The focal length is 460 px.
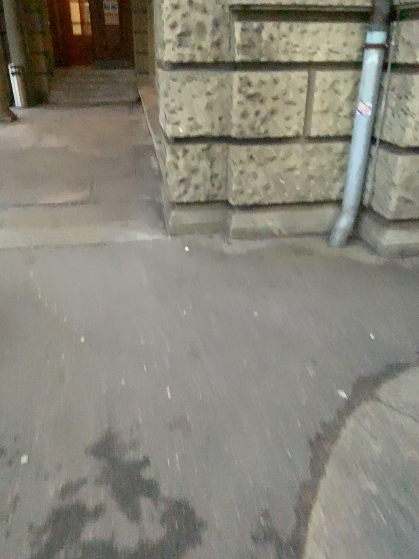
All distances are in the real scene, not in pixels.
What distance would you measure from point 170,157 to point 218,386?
6.71ft

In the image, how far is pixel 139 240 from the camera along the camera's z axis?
3.72 m

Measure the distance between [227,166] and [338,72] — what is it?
3.40 feet

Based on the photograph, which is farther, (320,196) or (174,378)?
(320,196)

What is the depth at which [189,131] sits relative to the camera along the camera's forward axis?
11.6 ft

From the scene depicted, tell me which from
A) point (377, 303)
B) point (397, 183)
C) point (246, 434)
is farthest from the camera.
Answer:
point (397, 183)

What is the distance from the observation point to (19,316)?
269 cm

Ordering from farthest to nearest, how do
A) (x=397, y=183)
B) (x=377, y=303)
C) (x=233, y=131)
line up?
(x=233, y=131)
(x=397, y=183)
(x=377, y=303)

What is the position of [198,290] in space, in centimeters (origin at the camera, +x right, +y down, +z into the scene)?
(-6, 11, 298)

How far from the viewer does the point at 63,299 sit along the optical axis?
2.88 metres

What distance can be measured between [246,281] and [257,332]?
0.59 metres

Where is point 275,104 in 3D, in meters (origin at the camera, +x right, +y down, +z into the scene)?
(0.49, -1.24, 3.40)

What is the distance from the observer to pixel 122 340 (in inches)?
98.0

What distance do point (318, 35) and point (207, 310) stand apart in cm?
207

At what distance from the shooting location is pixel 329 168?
3639mm

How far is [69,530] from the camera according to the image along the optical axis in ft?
4.96

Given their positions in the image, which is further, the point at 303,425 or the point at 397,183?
the point at 397,183

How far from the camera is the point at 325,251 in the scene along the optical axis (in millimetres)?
3570

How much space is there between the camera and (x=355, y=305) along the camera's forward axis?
2.83 m

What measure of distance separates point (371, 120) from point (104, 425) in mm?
2732

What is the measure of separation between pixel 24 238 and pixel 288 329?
2.38m

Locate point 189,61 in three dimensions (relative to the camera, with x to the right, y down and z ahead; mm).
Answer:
(-135, -1524, 3326)

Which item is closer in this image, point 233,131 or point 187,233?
point 233,131
